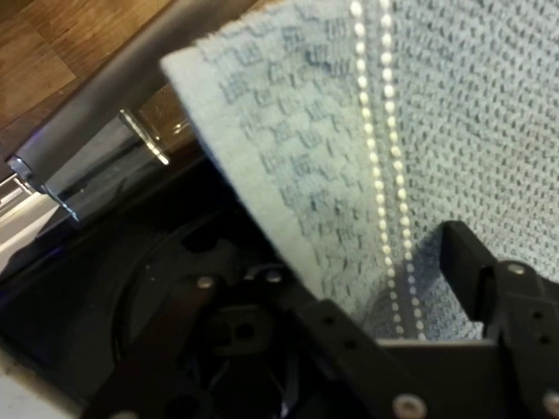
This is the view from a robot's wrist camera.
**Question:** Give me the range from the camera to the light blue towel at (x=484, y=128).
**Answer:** 15.0 cm

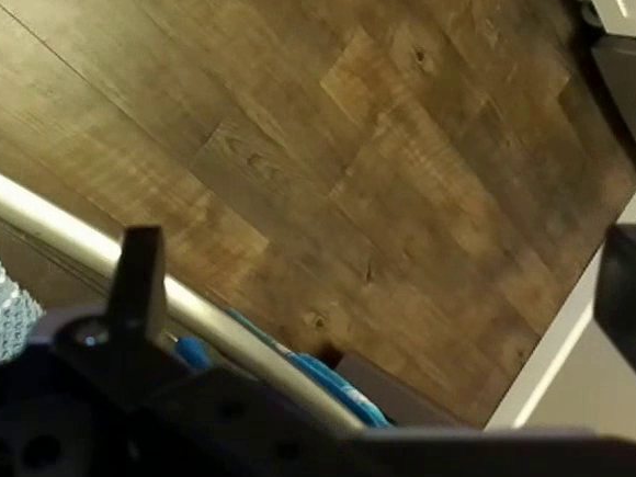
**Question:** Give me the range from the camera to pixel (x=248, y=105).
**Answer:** 148.7 cm

